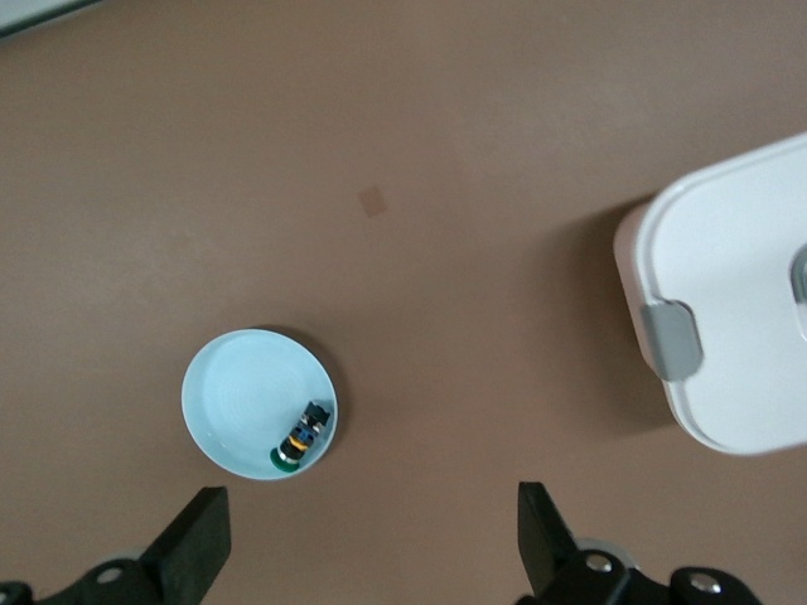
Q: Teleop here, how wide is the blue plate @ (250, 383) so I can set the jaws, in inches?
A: 7.2
